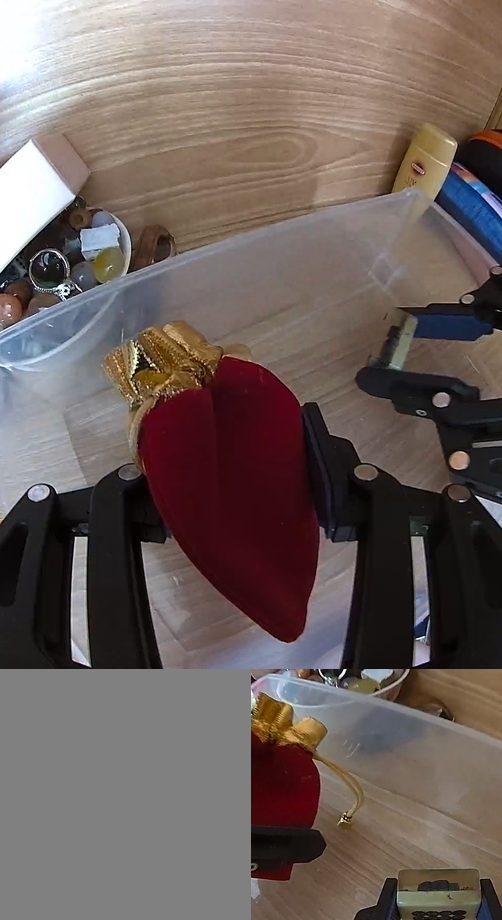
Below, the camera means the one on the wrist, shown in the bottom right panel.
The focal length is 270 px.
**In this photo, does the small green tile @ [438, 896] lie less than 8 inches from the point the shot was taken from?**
yes

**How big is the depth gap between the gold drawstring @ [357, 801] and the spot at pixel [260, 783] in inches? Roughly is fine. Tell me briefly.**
By about 3 inches.

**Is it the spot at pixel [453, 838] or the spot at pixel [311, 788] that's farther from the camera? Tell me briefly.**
The spot at pixel [453, 838], it's more distant.

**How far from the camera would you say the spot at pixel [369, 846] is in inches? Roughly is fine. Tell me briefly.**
Close to 7 inches.

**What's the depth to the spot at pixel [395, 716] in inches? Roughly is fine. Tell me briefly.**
The spot at pixel [395, 716] sits about 5 inches away.

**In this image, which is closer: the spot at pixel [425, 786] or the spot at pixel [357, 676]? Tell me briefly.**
Should be the spot at pixel [425, 786].

